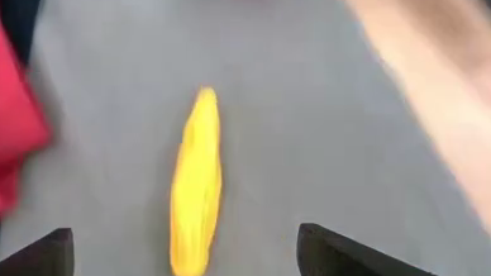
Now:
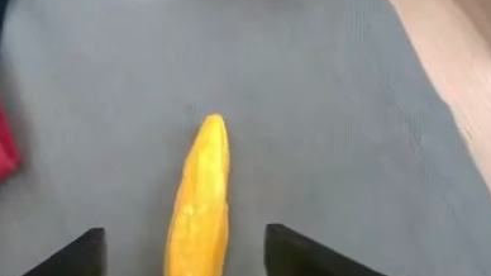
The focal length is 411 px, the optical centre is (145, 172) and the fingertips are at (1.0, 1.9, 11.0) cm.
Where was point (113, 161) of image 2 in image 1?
[126, 130]
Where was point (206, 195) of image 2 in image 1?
[202, 154]
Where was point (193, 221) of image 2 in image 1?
[192, 175]
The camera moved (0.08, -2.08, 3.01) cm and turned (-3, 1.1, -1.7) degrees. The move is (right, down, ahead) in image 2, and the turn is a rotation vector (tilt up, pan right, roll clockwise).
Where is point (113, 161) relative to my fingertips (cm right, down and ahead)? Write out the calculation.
In image 1: (126, 130)
Lens distortion: small
With the camera's turn undone = (126, 130) rotated by (3, -1.1, 1.7) degrees = (120, 107)
Parallax in y = 107 - 161 = -54 px
Pixels from centre = 107 - 172 = -65 px
Depth = (focal length * move down - pixels from centre * move ahead) / parallax = (411 * (-2.08) - (-65) * 3.01) / (-54) = (-854.88 - (-195.65)) / (-54) = -659.23 / (-54) = 12.2 cm
Right of the camera = (x - centre x) * depth / focal length = (113 - 145) * 12.2 / 411 = -0.9 cm
Down from the camera = (y - centre y) * depth / focal length = (161 - 172) * 12.2 / 411 = -0.3 cm
Offset = (right, down, depth) - fingertips = (-0.9, -0.3, 12.2) - (1.0, 1.9, 11.0) = (-1.9, -2.2, 1.2) cm
Between the fingers? no
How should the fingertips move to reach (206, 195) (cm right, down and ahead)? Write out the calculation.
In image 1: (202, 154)
Lens distortion: small
With the camera's turn undone = (202, 154) rotated by (3, -1.1, 1.7) degrees = (195, 134)
Parallax in y = 134 - 195 = -61 px
Pixels from centre = 134 - 172 = -38 px
Depth = (focal length * move down - pixels from centre * move ahead) / parallax = (411 * (-2.08) - (-38) * 3.01) / (-61) = (-854.88 - (-114.38)) / (-61) = -740.5 / (-61) = 12.1 cm
Right of the camera = (x - centre x) * depth / focal length = (206 - 145) * 12.1 / 411 = 1.8 cm
Down from the camera = (y - centre y) * depth / focal length = (195 - 172) * 12.1 / 411 = 0.7 cm
Offset = (right, down, depth) - fingertips = (1.8, 0.7, 12.1) - (1.0, 1.9, 11.0) = (0.8, -1.2, 1.1) cm
Between the fingers? maybe
